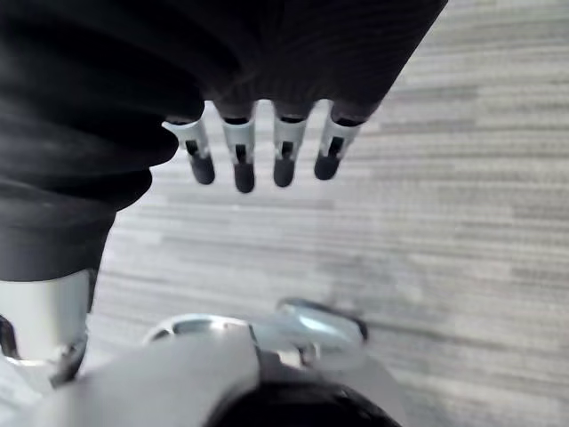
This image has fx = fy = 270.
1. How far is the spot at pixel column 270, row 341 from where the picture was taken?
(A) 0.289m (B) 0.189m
B
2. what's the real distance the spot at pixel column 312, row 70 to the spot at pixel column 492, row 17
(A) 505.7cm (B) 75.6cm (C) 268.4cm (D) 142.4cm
B
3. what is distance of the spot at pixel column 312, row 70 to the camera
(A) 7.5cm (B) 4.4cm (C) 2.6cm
A
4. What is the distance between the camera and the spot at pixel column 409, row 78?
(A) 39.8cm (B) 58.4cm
B
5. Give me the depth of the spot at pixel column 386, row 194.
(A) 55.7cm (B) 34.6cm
A
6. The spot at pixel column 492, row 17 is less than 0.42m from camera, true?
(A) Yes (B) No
B
